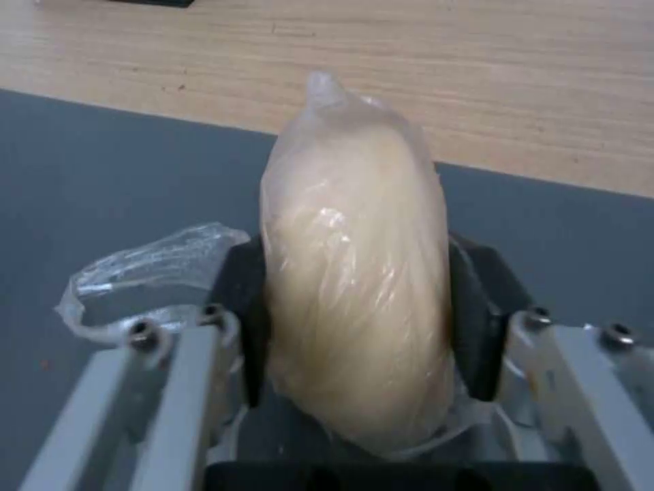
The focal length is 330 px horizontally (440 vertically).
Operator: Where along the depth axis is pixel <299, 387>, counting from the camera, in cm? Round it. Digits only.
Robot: 10
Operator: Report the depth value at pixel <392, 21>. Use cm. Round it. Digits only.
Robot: 29
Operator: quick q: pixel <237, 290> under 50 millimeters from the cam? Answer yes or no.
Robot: no
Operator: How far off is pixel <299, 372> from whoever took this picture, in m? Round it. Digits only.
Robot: 0.10
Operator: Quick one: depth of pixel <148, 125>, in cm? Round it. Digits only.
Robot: 21
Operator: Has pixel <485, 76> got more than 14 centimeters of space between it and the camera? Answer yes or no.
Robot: yes
